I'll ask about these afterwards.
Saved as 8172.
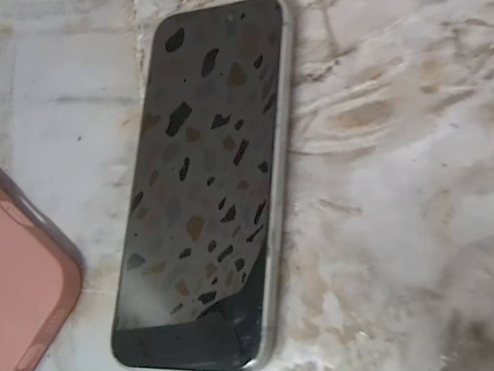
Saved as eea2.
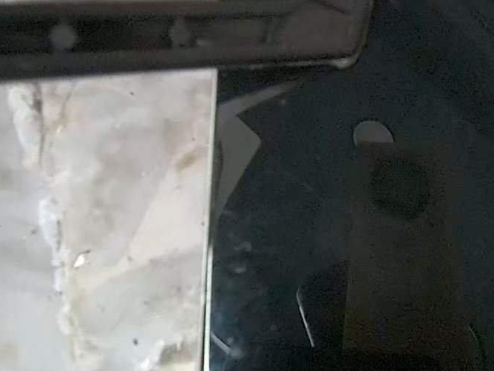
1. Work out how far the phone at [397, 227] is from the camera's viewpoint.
3.8in
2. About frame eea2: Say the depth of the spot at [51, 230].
5.8in
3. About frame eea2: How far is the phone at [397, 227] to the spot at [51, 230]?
3.6in
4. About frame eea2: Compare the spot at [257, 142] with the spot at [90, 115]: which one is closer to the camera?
The spot at [257, 142]
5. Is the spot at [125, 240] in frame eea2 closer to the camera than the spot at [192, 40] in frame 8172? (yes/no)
Yes
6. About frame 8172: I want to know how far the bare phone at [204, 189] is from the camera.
8.6in
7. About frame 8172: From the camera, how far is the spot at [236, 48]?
8.8in
